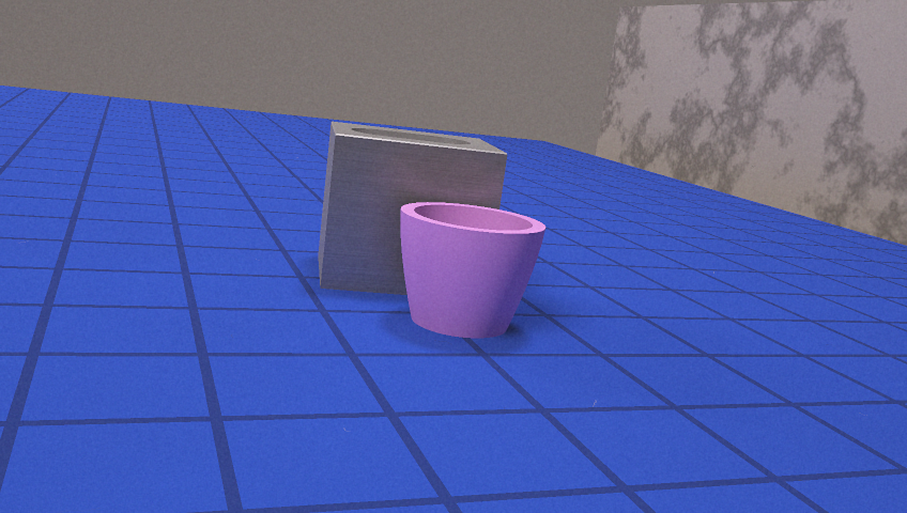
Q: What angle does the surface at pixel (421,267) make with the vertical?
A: 12°
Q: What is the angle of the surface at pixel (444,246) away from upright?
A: 8°
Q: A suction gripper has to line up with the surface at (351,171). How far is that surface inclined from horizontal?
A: 90°
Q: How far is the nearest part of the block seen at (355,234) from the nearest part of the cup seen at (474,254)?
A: 0.5 cm
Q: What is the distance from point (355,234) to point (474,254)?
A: 6.1 cm
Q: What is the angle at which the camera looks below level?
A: 13°
